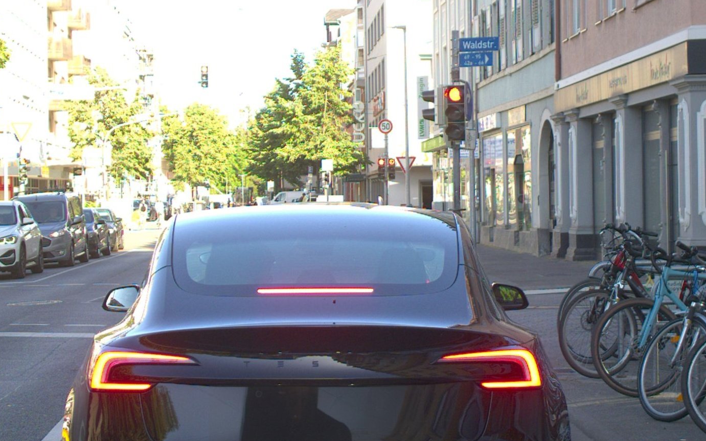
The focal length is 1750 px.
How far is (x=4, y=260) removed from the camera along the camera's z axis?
112 ft

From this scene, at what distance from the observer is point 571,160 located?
39.2 metres

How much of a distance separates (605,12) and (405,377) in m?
30.9

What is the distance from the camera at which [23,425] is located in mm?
11545

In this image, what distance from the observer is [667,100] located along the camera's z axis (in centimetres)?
3090

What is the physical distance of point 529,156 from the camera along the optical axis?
5430 centimetres

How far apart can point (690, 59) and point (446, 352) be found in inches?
908

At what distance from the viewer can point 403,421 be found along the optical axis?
18.9 ft

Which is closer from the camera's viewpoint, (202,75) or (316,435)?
(316,435)

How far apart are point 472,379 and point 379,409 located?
0.33m

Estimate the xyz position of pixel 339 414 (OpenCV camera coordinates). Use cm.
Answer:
(-4, 63, 576)

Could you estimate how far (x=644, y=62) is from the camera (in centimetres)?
3179

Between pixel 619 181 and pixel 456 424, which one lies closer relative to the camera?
pixel 456 424

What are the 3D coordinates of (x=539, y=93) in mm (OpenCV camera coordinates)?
(4817, -3248, 45321)

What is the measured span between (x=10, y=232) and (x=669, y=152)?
12.8 metres

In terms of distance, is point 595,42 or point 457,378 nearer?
point 457,378

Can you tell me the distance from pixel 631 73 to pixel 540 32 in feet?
40.2

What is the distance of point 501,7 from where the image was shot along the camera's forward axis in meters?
52.8

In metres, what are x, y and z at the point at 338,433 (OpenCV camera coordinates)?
(-0.05, 0.69, 5.73)

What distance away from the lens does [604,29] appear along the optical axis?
36.0 m

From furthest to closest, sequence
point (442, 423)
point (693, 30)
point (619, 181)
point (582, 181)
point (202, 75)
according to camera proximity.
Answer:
point (202, 75)
point (582, 181)
point (619, 181)
point (693, 30)
point (442, 423)

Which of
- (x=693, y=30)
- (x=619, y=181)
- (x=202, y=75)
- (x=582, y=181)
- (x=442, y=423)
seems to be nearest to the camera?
(x=442, y=423)

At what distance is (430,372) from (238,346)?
632 mm
